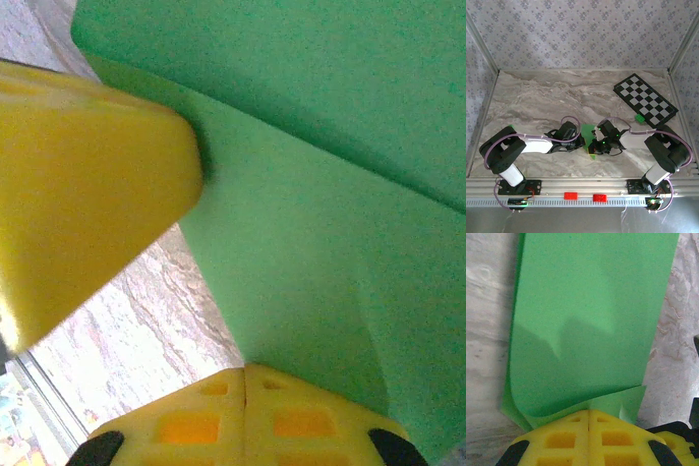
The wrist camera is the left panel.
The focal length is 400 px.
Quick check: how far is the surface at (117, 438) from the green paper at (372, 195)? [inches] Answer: Somewhere around 2.1 inches.
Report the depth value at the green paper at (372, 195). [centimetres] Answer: Its depth is about 5.5 centimetres.
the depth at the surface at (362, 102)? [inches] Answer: About 2.1 inches.
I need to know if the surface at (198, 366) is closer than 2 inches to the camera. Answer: no
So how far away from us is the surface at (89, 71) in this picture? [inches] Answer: Roughly 4.1 inches from the viewpoint.
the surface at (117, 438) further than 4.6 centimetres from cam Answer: yes
